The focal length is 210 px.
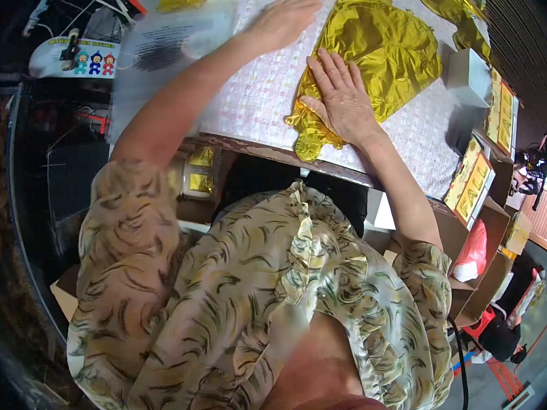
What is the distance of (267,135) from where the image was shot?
336 mm

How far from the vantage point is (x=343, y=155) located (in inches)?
13.68

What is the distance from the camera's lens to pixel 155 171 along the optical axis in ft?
0.65

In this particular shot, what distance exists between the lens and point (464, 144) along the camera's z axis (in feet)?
1.06

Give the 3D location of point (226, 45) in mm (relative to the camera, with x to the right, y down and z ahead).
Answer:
(-68, -220, 227)

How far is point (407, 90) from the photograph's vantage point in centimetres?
31.0

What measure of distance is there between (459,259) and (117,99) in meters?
1.34

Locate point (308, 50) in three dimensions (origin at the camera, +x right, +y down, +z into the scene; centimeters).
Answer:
(5.9, -27.5, 29.9)

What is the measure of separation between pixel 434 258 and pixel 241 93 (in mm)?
422

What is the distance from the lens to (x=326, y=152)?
345 millimetres

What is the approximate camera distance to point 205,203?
1.09m

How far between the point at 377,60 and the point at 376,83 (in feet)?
0.17

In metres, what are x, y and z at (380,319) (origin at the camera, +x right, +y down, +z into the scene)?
(0.106, 0.116, 0.170)

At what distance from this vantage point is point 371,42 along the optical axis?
28.8cm

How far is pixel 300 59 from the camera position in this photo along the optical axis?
30.5 cm
